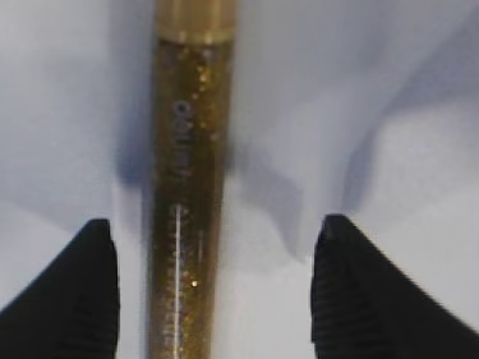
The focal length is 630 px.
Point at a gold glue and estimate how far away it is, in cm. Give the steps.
Location: (189, 141)
Edges: (153, 126), (227, 128)
Apparent size = sqrt((227 - 153)^2 + (128 - 126)^2) = 74 px
Real size ≈ 1.3 cm
Distance from the camera = focal length * real size / apparent size = 630 * 1.3 / 74 = 11.1 cm
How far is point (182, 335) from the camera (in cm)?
13.1
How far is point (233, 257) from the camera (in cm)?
13.5
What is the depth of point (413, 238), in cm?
12.9
